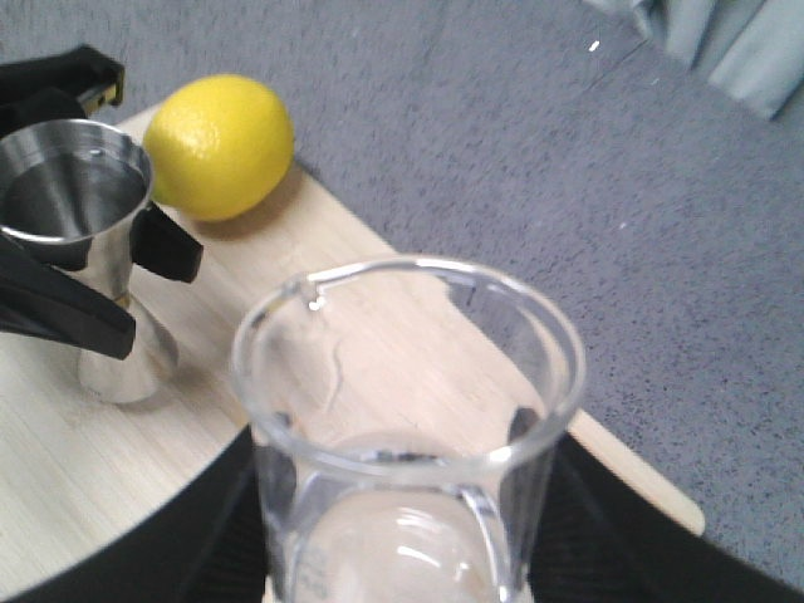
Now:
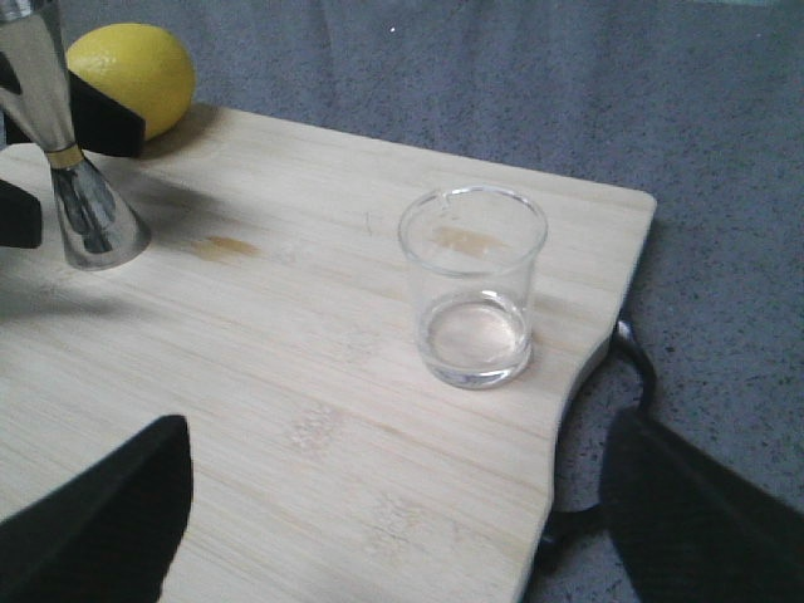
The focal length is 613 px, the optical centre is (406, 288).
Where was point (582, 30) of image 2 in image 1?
[718, 176]
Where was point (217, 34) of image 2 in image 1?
[331, 11]
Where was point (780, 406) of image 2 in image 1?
out of view
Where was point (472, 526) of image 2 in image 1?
out of view
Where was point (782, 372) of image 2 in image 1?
out of view
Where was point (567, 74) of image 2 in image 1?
[680, 247]
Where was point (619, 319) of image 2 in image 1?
out of view
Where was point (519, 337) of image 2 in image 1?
out of view
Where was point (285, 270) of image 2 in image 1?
hidden
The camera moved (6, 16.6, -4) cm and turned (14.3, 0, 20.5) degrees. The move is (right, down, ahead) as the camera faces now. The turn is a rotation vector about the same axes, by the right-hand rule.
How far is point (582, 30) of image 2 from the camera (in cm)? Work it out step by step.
In image 1: (718, 176)
Lens distortion: small
Without the rotation = (718, 176) rotated by (-14.3, 0, -20.5) degrees = (677, 229)
Parallax in y = 229 - 30 = 199 px
Pixels from centre = 229 - 288 = -59 px
Depth = (focal length · move down - pixels from centre · move ahead) / parallax = (613 · 16.6 - (-59) · (-4)) / 199 = (10175.8 - 236) / 199 = 9939.8 / 199 = 49.9 cm
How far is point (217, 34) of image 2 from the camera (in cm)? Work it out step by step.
In image 1: (331, 11)
Lens distortion: small
Without the rotation = (331, 11) rotated by (-14.3, 0, -20.5) degrees = (276, 216)
Parallax in y = 216 - 34 = 182 px
Pixels from centre = 216 - 288 = -72 px
Depth = (focal length · move down - pixels from centre · move ahead) / parallax = (613 · 16.6 - (-72) · (-4)) / 182 = (10175.8 - 288) / 182 = 9887.8 / 182 = 54.3 cm
